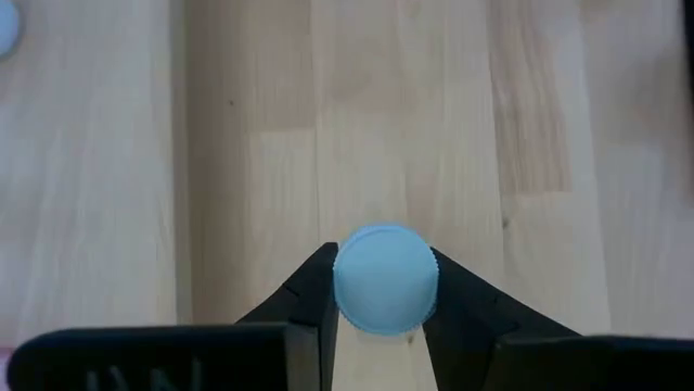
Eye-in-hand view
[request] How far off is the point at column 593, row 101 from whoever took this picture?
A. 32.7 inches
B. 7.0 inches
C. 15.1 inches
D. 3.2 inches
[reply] B
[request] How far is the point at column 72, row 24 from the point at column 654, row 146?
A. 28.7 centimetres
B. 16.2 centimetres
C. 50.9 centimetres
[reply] A
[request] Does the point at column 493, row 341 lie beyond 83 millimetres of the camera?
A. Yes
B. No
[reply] B
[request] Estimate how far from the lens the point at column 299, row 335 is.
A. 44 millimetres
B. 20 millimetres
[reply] A
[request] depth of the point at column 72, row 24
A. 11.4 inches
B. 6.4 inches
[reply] B
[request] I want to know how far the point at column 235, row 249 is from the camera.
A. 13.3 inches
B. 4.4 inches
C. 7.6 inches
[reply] C
